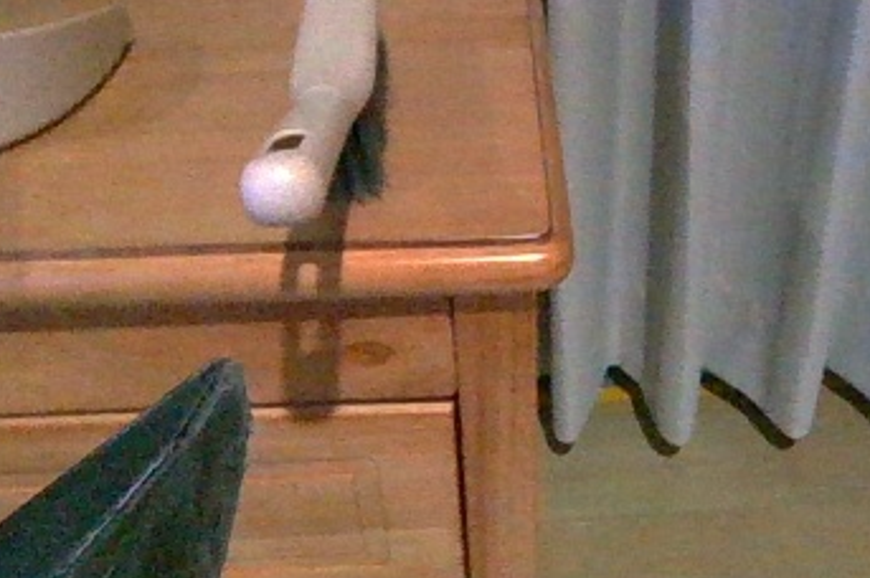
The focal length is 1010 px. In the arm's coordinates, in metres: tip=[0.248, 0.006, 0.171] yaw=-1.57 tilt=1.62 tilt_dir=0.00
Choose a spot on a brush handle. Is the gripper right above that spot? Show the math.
Brush handle: pixel (282, 183)
Where the gripper would land: below the picture
Offset right in the picture: about -0.104 m
Offset up in the picture: about 0.209 m
Picture right, in the arm's axes = (cos(yaw), sin(yaw)) = (cos(-1.57), sin(-1.57)) = (0.001, -1.000)
Picture up, in the arm's axes = (-sin(yaw), cos(yaw)) = (1.000, 0.001)
Move = offset right * picture right + offset up * picture up = -0.104 * (0.001, -1.000) + 0.209 * (1.000, 0.001) = (0.209, 0.104) m
Target = tip + move = (0.248, 0.006) + (0.209, 0.104) = (0.457, 0.110) m
Length of the move = sqrt(0.209^2 + 0.104^2) = 0.233 m
Lined up (within 0.02 m)? 0.233 >= 0.02, so no
